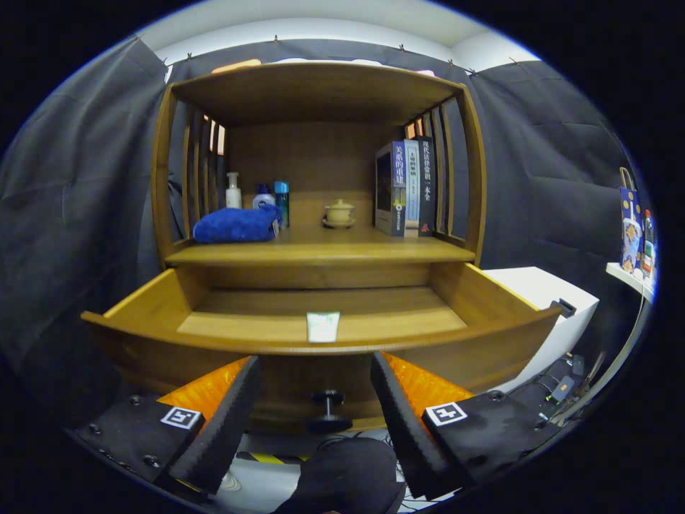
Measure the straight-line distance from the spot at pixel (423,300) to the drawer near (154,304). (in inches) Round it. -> 19
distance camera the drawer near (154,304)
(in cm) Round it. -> 26
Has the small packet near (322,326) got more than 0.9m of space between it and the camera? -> No.
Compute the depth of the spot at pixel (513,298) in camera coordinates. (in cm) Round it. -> 25
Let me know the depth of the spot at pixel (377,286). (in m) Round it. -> 0.51
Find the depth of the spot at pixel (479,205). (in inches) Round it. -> 14
